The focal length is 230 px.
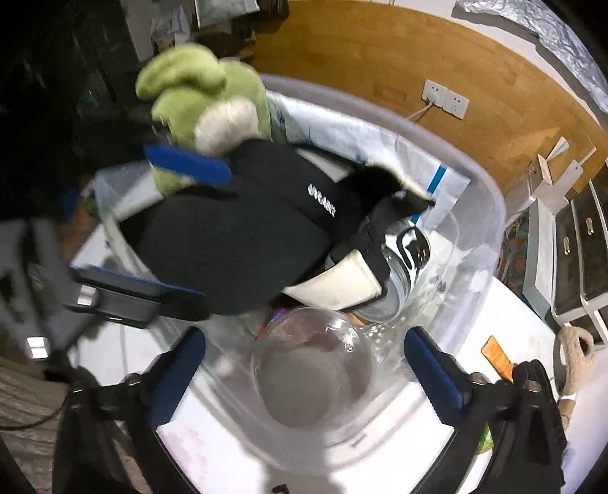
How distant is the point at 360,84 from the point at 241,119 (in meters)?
0.83

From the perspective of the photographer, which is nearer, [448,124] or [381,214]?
[381,214]

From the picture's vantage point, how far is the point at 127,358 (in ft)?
0.96

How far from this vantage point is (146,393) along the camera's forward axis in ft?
0.19

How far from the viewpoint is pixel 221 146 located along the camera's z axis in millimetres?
213

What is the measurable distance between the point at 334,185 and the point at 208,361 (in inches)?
11.27

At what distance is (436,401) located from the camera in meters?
0.07

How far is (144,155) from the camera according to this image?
0.11 m

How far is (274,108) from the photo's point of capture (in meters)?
0.25

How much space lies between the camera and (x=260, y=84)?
191 mm

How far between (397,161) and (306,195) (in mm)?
105

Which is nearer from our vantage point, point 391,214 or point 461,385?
point 461,385

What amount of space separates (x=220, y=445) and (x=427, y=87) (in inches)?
42.59

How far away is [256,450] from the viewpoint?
0.24 metres

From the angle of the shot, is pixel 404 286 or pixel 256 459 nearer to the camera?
pixel 404 286

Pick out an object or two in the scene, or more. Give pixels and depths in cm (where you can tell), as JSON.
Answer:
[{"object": "white table", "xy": [513, 326]}, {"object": "black glove", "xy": [539, 384]}, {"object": "orange strip", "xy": [498, 357], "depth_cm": 25.9}]

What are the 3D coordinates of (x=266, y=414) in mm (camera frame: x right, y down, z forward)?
(-53, 205, 265)

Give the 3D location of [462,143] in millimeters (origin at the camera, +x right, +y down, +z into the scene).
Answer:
(579, -439, 646)
